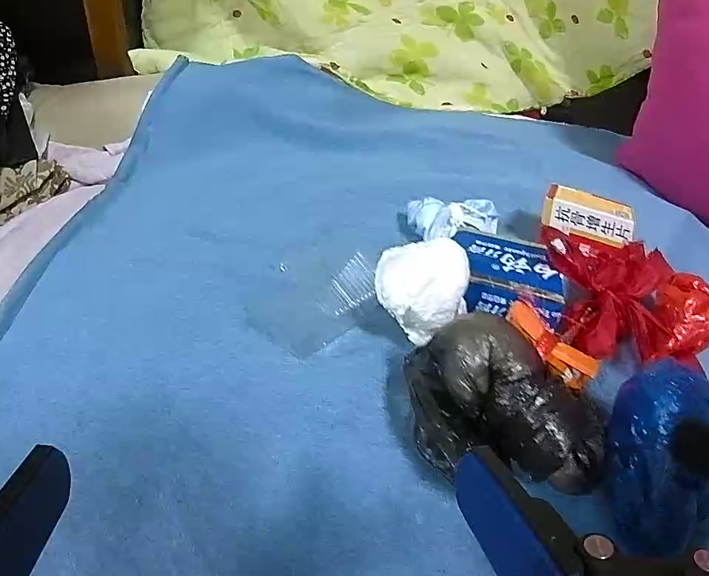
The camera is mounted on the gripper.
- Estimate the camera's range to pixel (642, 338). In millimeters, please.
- I'd estimate 261 mm.
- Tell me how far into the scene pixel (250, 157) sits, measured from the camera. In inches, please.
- Roughly 20.5 in.
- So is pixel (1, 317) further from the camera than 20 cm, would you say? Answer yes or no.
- Yes
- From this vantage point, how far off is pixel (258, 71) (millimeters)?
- The depth is 604 mm.
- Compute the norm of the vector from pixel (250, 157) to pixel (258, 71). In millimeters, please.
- Around 183 mm, point to point.
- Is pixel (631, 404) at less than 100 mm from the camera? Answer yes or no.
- No
